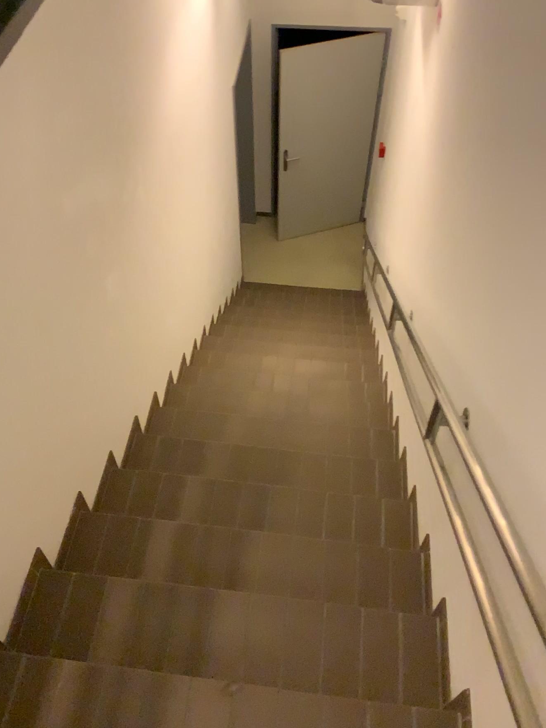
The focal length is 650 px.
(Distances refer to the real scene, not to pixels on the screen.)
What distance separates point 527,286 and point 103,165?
1.43 meters

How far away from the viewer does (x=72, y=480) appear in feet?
7.05

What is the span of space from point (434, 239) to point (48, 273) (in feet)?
4.88

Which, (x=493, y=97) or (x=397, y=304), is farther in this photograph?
(x=397, y=304)

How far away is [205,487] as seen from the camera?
2555mm

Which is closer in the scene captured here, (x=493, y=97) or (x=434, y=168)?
(x=493, y=97)

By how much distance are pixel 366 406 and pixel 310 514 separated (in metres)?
1.10

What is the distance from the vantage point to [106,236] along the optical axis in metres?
2.26

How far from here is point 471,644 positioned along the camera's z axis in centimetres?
159

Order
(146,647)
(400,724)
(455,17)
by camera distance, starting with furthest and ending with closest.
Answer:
(455,17), (146,647), (400,724)

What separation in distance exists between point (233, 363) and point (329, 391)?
0.67 metres

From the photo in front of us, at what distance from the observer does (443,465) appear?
1.86m

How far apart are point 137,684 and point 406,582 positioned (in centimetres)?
92

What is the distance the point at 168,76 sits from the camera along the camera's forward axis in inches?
115

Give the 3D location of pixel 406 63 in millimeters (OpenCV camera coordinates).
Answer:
(832, -1874, 4097)

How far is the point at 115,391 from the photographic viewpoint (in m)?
2.53

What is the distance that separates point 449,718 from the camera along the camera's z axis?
1527 millimetres

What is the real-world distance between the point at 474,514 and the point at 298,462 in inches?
52.0

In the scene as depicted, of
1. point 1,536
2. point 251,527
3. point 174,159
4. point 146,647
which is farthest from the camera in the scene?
point 174,159

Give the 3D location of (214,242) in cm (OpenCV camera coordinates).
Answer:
(-41, -86, 464)

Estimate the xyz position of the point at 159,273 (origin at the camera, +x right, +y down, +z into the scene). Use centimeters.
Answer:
(-54, -43, 308)

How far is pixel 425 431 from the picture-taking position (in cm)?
230

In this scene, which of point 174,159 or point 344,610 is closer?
point 344,610
